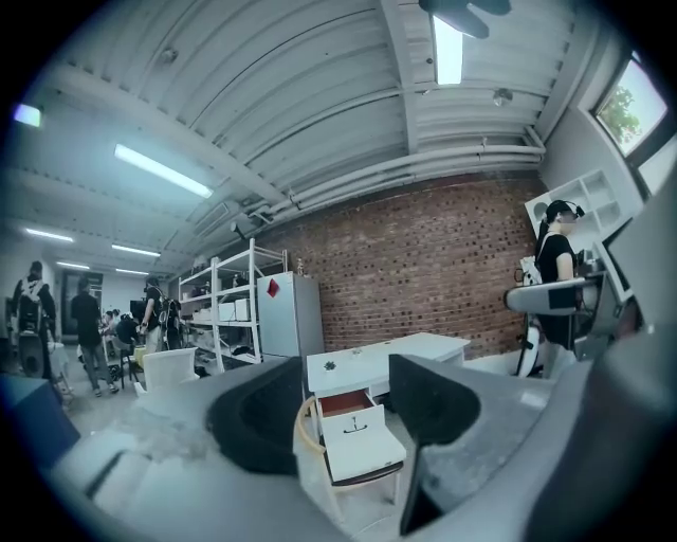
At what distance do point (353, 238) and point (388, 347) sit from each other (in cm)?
129.8

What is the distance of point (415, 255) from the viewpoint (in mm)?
1667

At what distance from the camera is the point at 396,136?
1421 millimetres

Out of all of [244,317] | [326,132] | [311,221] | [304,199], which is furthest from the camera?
[311,221]

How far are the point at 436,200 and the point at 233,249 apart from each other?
3.601m

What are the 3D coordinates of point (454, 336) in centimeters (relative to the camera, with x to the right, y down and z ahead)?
(117.3, 64.6, 142.0)

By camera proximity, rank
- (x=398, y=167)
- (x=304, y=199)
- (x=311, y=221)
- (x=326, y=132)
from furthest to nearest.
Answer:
(x=311, y=221) → (x=304, y=199) → (x=398, y=167) → (x=326, y=132)

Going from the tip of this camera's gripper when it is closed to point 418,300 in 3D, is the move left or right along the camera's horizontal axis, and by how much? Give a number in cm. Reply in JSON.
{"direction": "right", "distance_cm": 80.4}

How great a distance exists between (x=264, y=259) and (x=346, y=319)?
1.387 metres

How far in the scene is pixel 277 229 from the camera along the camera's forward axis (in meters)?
2.480

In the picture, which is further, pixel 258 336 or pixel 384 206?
pixel 384 206

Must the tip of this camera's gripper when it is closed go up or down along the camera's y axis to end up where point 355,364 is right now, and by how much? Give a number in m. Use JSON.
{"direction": "down", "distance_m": 0.556}

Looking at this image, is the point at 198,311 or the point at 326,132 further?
the point at 198,311

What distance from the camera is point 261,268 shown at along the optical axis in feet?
8.154

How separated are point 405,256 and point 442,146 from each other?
145.9 cm

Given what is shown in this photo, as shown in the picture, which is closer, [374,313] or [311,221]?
[374,313]

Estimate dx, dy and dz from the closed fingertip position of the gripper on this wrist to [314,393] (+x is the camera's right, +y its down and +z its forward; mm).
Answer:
(-150, 555, 594)

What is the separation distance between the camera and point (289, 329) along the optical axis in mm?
1461

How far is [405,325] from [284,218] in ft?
7.548

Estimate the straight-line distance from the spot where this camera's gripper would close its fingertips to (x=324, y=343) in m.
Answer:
2.036

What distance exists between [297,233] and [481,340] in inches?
106.19

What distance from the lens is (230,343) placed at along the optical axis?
2173 millimetres

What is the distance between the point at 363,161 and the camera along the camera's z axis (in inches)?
70.73

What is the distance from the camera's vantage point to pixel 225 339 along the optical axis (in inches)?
84.76

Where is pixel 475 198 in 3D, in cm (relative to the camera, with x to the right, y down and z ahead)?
(154.9, -88.8, 144.2)

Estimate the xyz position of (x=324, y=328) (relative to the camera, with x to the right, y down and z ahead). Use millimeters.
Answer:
(-233, 693, 1978)

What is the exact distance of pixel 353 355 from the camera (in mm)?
1082
